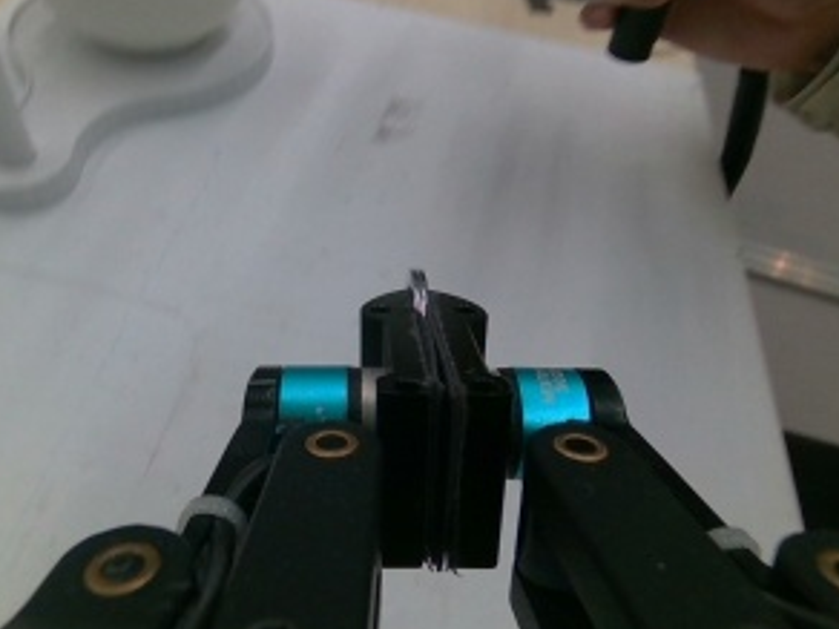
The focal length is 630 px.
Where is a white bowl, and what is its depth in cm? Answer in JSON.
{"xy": [139, 10], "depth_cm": 34.4}
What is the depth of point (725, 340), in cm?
31.2
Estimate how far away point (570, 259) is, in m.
0.336
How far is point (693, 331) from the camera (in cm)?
31.4
